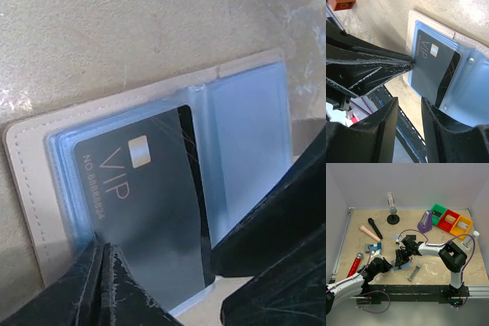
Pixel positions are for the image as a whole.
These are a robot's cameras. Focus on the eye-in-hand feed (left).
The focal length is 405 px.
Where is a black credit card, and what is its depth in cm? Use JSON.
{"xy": [150, 202], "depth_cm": 16.5}
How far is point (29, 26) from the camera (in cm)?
13.3
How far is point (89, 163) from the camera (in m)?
0.149
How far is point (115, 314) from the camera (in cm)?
8.2
